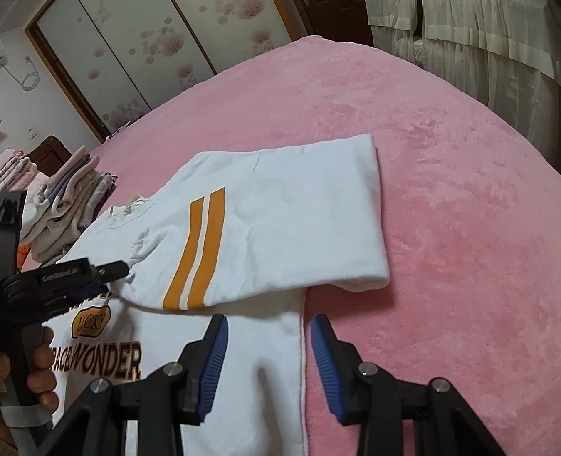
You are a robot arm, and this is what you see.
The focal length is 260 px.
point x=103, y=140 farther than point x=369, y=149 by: 74.5 in
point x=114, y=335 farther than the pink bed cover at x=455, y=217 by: 1.7 in
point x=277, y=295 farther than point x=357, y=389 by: 4.2 in
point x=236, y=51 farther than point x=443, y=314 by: 64.1 in
